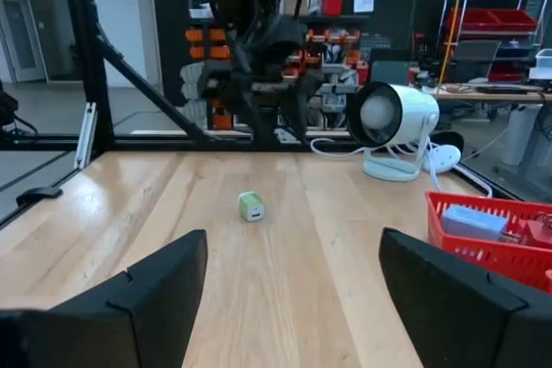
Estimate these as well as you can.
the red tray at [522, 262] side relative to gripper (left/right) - Right
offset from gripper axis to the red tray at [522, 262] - Right by 23.5 cm, down by 12.0 cm
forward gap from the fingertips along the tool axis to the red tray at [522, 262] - 16.6 cm
